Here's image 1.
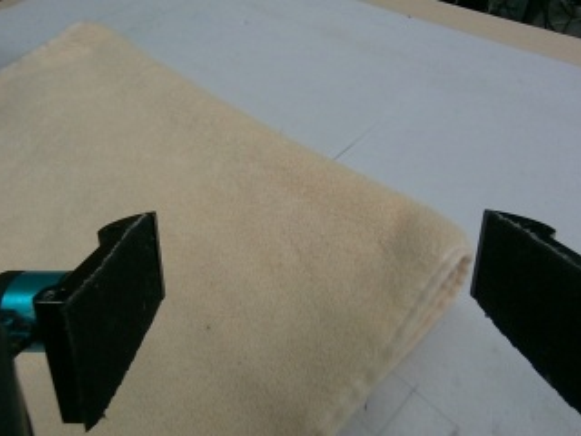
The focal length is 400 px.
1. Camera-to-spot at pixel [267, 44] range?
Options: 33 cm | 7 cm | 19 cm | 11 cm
33 cm
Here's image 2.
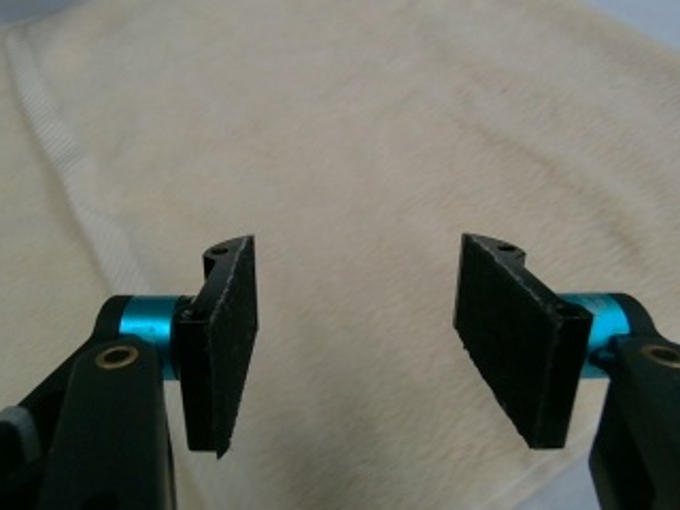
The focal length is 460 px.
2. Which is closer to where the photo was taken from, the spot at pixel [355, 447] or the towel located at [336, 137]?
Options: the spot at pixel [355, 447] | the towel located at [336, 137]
the spot at pixel [355, 447]
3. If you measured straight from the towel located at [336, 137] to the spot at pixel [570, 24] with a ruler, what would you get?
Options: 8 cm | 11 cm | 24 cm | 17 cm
17 cm
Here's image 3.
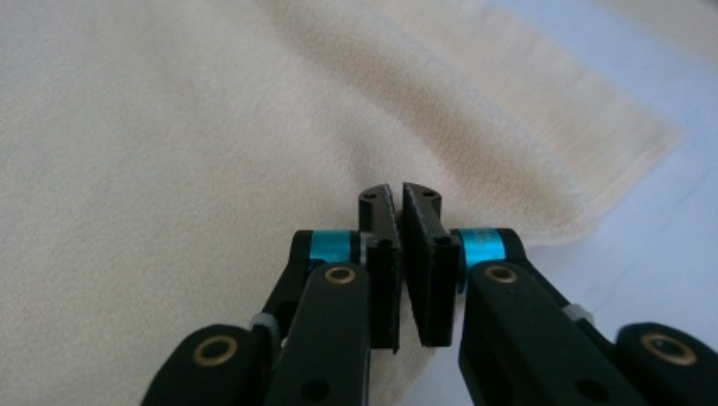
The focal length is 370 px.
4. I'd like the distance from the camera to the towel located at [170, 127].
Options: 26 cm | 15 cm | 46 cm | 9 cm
15 cm
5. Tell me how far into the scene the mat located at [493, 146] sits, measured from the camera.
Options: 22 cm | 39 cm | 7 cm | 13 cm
13 cm
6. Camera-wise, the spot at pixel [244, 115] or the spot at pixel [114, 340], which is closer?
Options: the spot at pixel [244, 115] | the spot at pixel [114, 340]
the spot at pixel [114, 340]
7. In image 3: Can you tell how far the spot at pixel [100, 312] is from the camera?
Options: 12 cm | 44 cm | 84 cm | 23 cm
12 cm
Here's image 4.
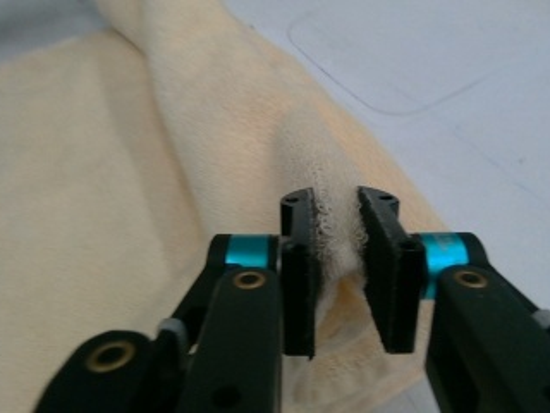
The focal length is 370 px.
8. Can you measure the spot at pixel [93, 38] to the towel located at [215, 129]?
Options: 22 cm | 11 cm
22 cm
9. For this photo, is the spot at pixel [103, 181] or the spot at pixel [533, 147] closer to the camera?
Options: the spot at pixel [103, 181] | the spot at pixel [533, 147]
the spot at pixel [533, 147]
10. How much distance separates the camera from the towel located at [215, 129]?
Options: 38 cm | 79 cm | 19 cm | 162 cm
19 cm
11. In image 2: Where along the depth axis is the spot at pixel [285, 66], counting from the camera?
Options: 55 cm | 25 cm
25 cm
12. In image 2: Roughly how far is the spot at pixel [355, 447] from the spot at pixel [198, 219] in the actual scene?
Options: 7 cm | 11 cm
11 cm
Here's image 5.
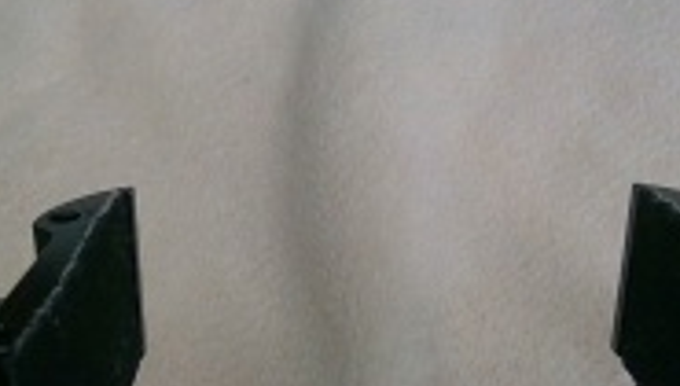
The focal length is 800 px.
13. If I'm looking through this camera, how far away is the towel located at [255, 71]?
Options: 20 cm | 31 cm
20 cm
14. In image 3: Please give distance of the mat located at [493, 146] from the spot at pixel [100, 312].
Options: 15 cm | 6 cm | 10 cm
15 cm
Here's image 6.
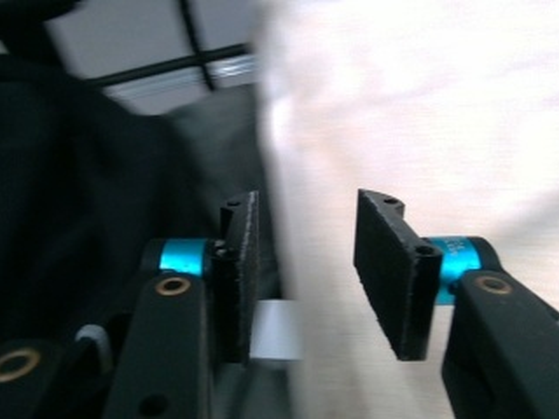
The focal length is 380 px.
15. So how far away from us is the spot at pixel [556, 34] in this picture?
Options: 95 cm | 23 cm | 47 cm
23 cm
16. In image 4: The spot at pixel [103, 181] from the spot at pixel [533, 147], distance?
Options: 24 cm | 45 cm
24 cm
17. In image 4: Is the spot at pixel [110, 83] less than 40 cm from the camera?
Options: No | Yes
Yes
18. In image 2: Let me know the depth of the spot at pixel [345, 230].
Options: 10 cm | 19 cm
19 cm
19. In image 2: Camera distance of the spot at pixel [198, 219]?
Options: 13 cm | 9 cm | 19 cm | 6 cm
19 cm
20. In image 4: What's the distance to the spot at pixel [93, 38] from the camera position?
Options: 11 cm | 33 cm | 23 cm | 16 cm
33 cm
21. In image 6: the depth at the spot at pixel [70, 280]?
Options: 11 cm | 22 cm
22 cm
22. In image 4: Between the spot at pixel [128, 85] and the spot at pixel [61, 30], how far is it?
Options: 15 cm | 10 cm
15 cm
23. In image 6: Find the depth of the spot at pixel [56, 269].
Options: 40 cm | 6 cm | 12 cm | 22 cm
22 cm
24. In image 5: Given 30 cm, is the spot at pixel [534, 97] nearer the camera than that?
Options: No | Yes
Yes
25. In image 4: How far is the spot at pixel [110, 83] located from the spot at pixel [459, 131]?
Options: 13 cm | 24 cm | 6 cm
24 cm
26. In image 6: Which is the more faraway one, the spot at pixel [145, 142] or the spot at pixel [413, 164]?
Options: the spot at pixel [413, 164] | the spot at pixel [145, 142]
the spot at pixel [145, 142]
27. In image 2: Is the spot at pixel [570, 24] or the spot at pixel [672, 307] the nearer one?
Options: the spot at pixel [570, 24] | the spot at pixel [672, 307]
the spot at pixel [672, 307]
